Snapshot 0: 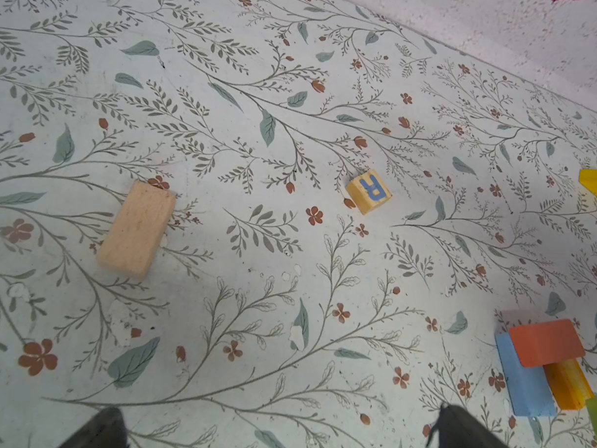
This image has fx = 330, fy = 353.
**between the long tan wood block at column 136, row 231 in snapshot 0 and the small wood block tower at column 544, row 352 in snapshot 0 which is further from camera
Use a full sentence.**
Between the long tan wood block at column 136, row 231 in snapshot 0 and the small wood block tower at column 544, row 352 in snapshot 0, the more distant from the lens is the small wood block tower.

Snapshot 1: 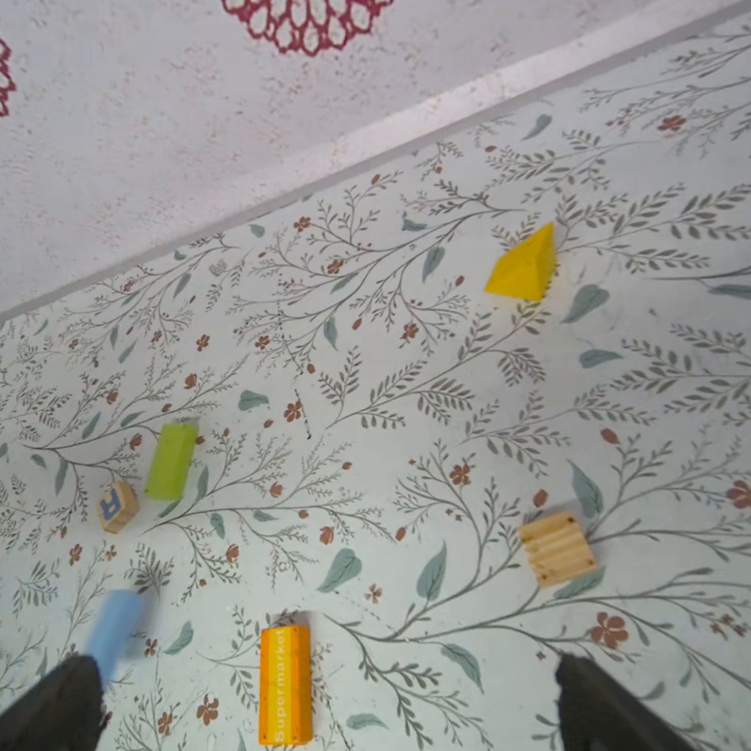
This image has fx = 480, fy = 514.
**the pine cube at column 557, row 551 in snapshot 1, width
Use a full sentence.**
The pine cube at column 557, row 551 in snapshot 1 is roughly 0.030 m across.

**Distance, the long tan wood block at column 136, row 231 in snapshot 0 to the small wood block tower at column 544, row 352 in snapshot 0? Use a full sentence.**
The Euclidean distance from the long tan wood block at column 136, row 231 in snapshot 0 to the small wood block tower at column 544, row 352 in snapshot 0 measures 0.320 m.

